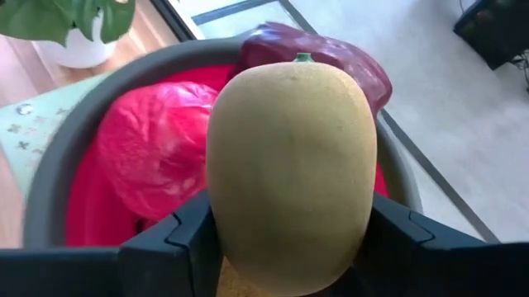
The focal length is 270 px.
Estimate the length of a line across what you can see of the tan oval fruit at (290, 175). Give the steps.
True span: about 4.5 cm
Endpoints: (207, 175), (374, 175)
Apparent span = 374 - 207 = 167 px
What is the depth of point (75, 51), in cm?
33.7
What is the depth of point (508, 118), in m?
1.871
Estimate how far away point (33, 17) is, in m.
0.224
